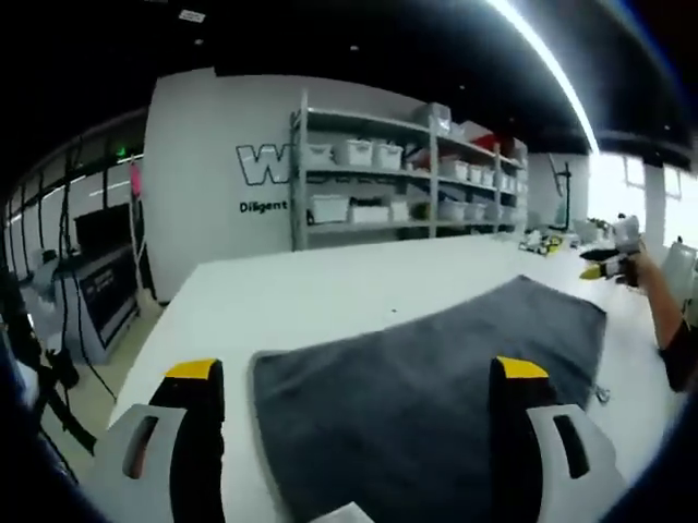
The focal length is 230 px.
Which is the far one, the spot at (492, 274) or the spot at (248, 130)?
A) the spot at (248, 130)
B) the spot at (492, 274)
=> A
What's the distance to the spot at (204, 218) from the camera position?
A) 2.1 m
B) 1.2 m
C) 0.7 m
=> A
What depth would a depth sensor at the camera report for the spot at (497, 222)?
A) 4.9 m
B) 1.4 m
C) 3.2 m
D) 2.2 m
=> C
Distance from the spot at (497, 222) to the spot at (240, 187)?
A) 1.1 m
B) 3.7 m
C) 2.0 m
=> B
What is the true 3D distance from the spot at (278, 412) to the spot at (447, 161)?
A) 1.6 m
B) 0.4 m
C) 0.8 m
D) 3.3 m
=> D
depth of the spot at (240, 187)
A) 0.6 m
B) 0.9 m
C) 2.2 m
D) 1.4 m
=> C
i need the depth for the spot at (447, 161)
A) 2.7 m
B) 5.2 m
=> A
Say the depth of the spot at (278, 412). I need it in m. A rough figure will do.
=> 0.2 m
